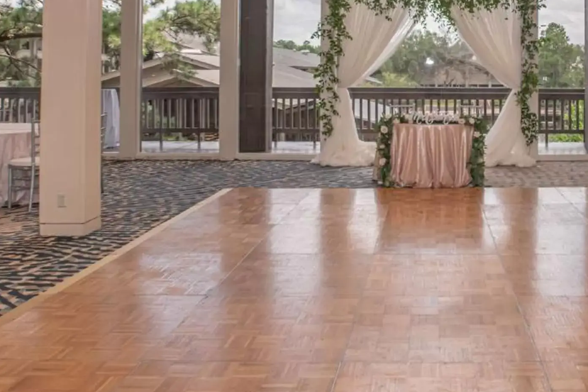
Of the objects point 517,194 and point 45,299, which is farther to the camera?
point 517,194

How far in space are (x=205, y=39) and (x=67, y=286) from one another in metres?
6.48

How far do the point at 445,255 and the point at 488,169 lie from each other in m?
4.59

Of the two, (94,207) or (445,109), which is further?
(445,109)

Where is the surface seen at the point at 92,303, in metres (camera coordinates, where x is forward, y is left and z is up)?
(3.84, 0.92, -0.49)

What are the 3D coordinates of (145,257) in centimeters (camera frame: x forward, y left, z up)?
(477, 86, -35)

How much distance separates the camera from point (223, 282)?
4109 mm

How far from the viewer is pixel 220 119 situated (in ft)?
33.5

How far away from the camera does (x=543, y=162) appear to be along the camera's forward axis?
9.38m

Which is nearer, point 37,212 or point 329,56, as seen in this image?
point 37,212

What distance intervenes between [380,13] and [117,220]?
467 centimetres

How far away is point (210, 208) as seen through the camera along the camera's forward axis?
6.48 meters

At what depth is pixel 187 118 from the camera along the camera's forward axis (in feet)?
33.9

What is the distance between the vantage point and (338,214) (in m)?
6.08

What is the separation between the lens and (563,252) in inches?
178

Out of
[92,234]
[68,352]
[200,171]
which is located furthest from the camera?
[200,171]

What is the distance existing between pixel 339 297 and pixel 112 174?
223 inches

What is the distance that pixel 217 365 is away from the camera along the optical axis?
9.66 ft

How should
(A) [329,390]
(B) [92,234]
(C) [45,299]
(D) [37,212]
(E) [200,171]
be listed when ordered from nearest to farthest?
(A) [329,390] → (C) [45,299] → (B) [92,234] → (D) [37,212] → (E) [200,171]

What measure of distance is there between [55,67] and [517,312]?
354cm

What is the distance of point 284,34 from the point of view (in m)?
9.99

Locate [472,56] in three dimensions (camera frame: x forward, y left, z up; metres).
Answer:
(9.47, -2.31, 1.80)

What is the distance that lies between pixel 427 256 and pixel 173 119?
6463 mm
